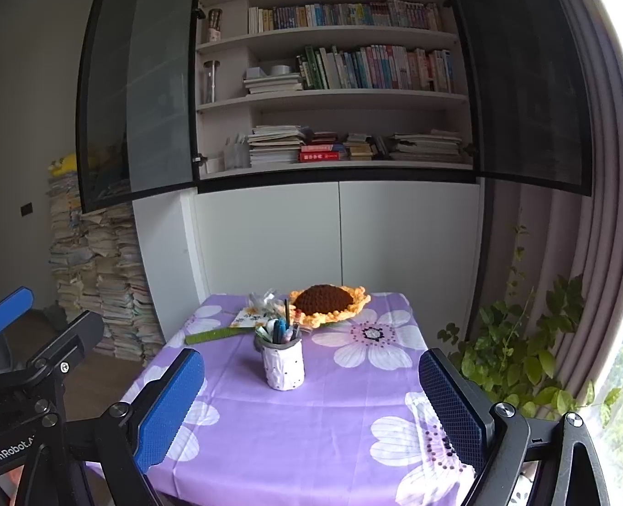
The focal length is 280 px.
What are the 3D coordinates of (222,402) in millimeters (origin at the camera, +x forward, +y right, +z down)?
(412, -152, 251)

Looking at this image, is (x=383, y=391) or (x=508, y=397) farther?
(x=508, y=397)

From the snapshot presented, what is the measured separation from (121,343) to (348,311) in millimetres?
1337

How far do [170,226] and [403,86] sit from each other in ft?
3.350

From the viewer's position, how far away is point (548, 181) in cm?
51.2

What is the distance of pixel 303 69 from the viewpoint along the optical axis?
930mm

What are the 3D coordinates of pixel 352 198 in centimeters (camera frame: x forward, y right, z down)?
(92.0, 13.7, -18.0)

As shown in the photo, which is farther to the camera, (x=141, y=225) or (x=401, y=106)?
(x=401, y=106)

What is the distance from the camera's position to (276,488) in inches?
10.21

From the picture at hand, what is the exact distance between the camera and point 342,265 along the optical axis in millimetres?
990

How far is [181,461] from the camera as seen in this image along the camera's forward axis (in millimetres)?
287

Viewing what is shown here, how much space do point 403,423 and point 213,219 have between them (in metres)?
0.878

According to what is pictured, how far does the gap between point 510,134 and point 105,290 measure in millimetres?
1814

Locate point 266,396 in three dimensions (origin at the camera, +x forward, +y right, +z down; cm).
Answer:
(42.7, -7.7, 24.1)

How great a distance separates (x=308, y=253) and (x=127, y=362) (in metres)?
1.197

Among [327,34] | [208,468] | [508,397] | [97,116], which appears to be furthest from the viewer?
[327,34]

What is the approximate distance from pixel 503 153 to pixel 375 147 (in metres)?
0.482

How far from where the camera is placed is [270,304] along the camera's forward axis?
0.645m

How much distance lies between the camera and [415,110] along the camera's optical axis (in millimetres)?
1094

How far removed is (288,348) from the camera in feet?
1.376

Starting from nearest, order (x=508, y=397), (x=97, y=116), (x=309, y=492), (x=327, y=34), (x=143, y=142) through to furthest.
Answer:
(x=309, y=492) → (x=97, y=116) → (x=508, y=397) → (x=143, y=142) → (x=327, y=34)

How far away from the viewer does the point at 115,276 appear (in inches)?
43.97
